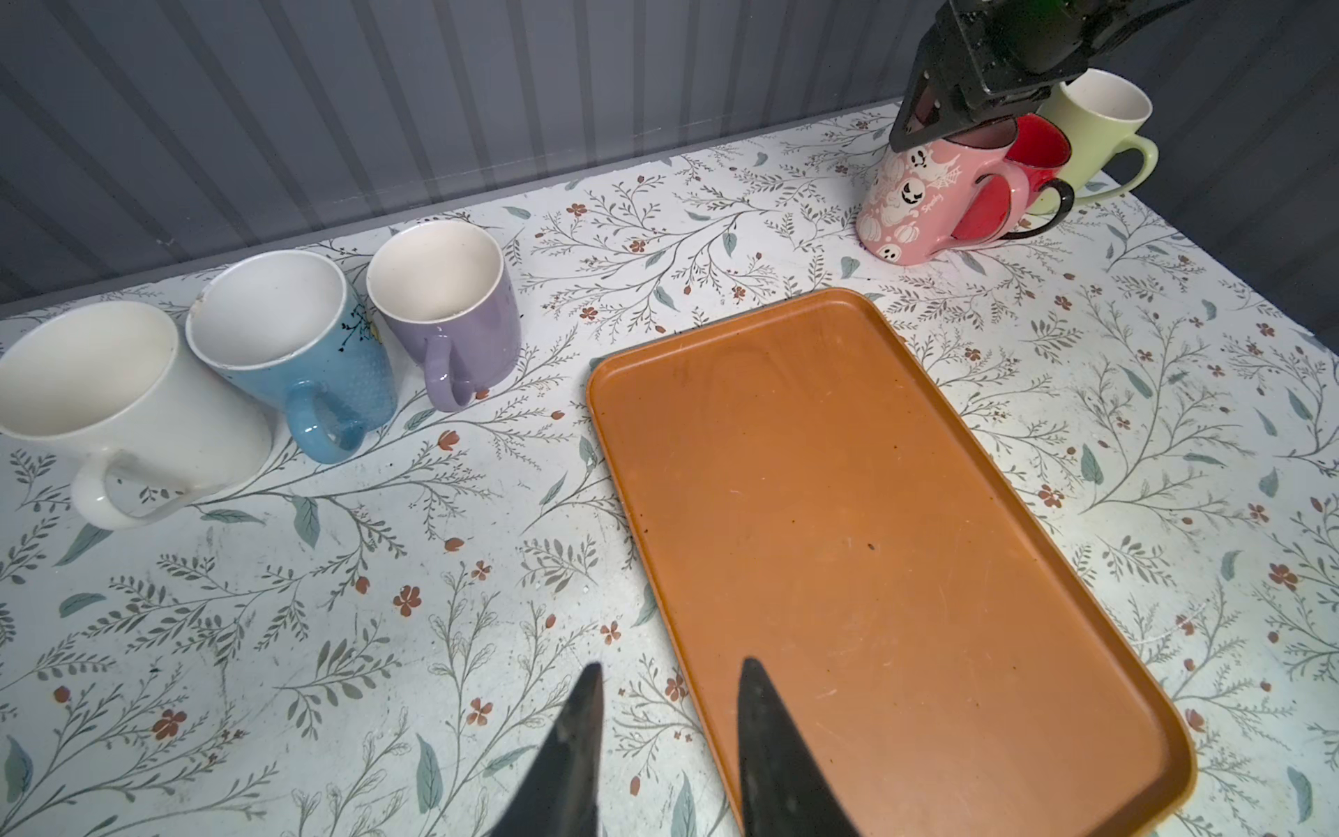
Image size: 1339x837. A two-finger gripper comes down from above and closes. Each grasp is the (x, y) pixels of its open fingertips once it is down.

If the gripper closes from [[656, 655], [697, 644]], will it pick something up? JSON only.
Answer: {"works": true}

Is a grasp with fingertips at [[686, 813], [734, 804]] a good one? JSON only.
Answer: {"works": false, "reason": "off_balance"}

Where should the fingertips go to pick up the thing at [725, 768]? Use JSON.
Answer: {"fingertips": [[653, 647], [694, 628]]}

